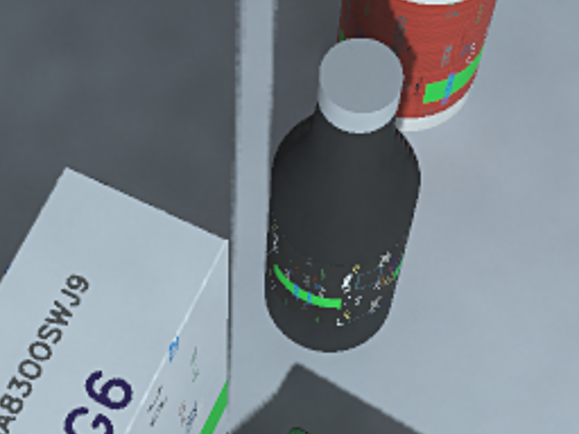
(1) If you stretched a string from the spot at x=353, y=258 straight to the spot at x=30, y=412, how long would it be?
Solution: ~22.8 centimetres
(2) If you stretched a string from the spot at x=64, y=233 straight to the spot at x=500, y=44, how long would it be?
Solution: ~40.5 centimetres
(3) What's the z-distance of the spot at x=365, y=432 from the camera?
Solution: ~87.1 centimetres
